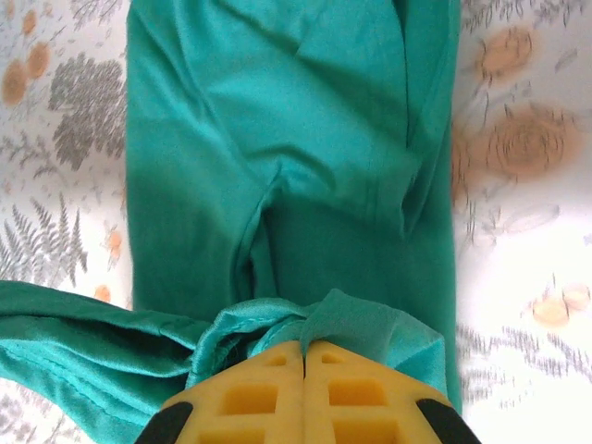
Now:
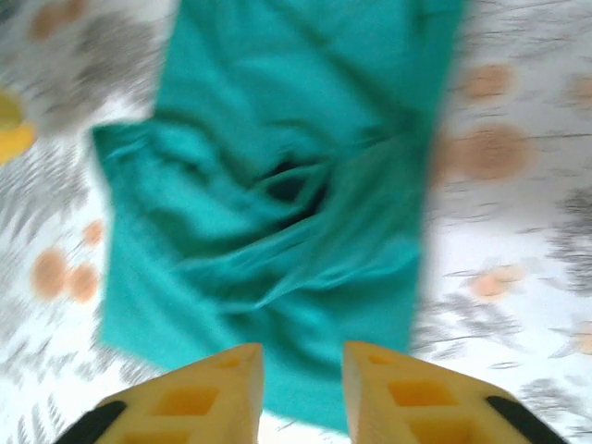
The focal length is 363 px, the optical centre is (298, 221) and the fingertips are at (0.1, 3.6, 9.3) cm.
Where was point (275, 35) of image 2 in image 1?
[241, 49]
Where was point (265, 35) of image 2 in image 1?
[231, 51]
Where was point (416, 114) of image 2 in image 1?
[415, 119]
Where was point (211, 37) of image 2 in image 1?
[173, 65]
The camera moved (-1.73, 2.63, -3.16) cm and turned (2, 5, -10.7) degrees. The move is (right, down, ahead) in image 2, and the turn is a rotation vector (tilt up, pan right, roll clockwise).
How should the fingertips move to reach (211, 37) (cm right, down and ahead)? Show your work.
Same point in image 1: (173, 65)
Lens distortion: small
Without the rotation = (173, 65) rotated by (-2, -5, 10.7) degrees = (170, 52)
Shift in x = 170 - 211 = -41 px
Pixels from centre = 170 - 298 = -128 px
Depth = (focal length × move right - pixels from centre × move ahead) / shift = (363 × (-1.73) - (-128) × (-3.16)) / (-41) = (-627.99 - 404.48) / (-41) = -1032.47 / (-41) = 25.2 cm
Right of the camera ≈ -6.1 cm
Down from the camera ≈ -13.0 cm
From the fingertips = (right, down, depth) - fingertips = (-6.1, -13.0, 25.2) - (0.1, 3.6, 9.3) = (-6.2, -16.6, 15.9) cm
Between the fingers? no
